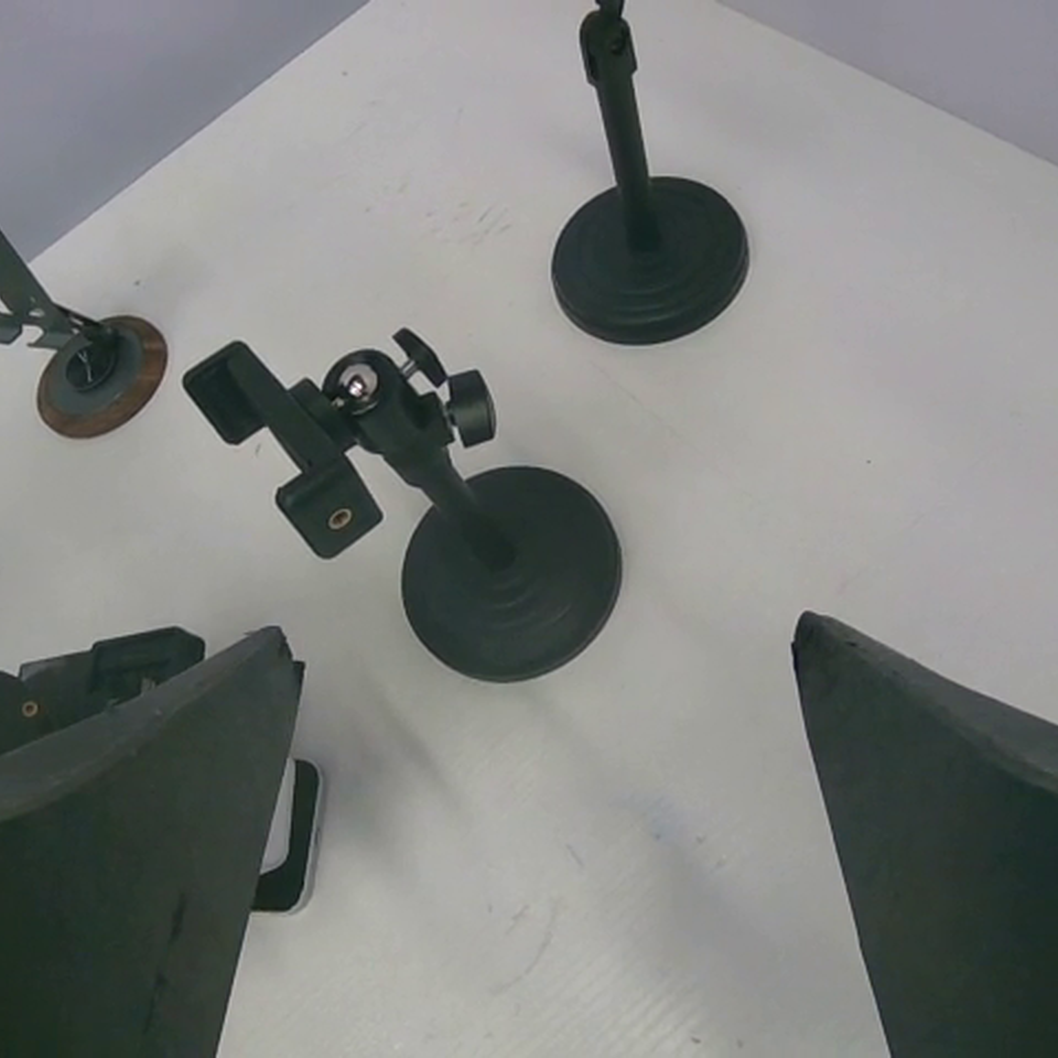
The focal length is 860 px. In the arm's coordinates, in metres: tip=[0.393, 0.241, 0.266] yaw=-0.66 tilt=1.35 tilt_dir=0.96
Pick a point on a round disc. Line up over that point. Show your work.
Round disc: at (503, 627)
Where the gripper would land: (679, 838)
Offset right in the image ≈ -0.075 m
Offset up in the image ≈ 0.096 m
Image right, in the arm's axes = (cos(yaw), sin(yaw)) = (cos(-0.66), sin(-0.66)) = (0.790, -0.613)
Image up, in the arm's axes = (-sin(yaw), cos(yaw)) = (0.613, 0.790)
Move = offset right × image right + offset up × image up = -0.075 × (0.790, -0.613) + 0.096 × (0.613, 0.790) = (0.000, 0.122) m
Goal = tip + move = (0.393, 0.241) + (0.000, 0.122) = (0.393, 0.363) m
Distance to move = √(0.000² + 0.122²) = 0.122 m
Lined up already (within 0.02 m)? 0.122 ≥ 0.02, so no
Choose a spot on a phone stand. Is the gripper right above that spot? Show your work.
Phone stand: at (514, 552)
Where the gripper would land: (679, 838)
Offset right in the image ≈ -0.068 m
Offset up in the image ≈ 0.132 m
Image right, in the arm's axes = (cos(yaw), sin(yaw)) = (cos(-0.66), sin(-0.66)) = (0.790, -0.613)
Image up, in the arm's axes = (-sin(yaw), cos(yaw)) = (0.613, 0.790)
Move = offset right × image right + offset up × image up = -0.068 × (0.790, -0.613) + 0.132 × (0.613, 0.790) = (0.027, 0.146) m
Goal = tip + move = (0.393, 0.241) + (0.027, 0.146) = (0.420, 0.387) m
Distance to move = √(0.027² + 0.146²) = 0.148 m
Lined up (within 0.02 m)? 0.148 ≥ 0.02, so no
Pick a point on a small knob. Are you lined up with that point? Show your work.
Small knob: at (470, 397)
Where the gripper would land: (679, 838)
Offset right in the image ≈ -0.051 m
Offset up in the image ≈ 0.130 m
Image right, in the arm's axes = (cos(yaw), sin(yaw)) = (cos(-0.66), sin(-0.66)) = (0.790, -0.613)
Image up, in the arm's axes = (-sin(yaw), cos(yaw)) = (0.613, 0.790)
Move = offset right × image right + offset up × image up = -0.051 × (0.790, -0.613) + 0.130 × (0.613, 0.790) = (0.039, 0.134) m
Goal = tip + move = (0.393, 0.241) + (0.039, 0.134) = (0.432, 0.375) m
Distance to move = √(0.039² + 0.134²) = 0.140 m
Lined up (within 0.02 m)? 0.140 ≥ 0.02, so no
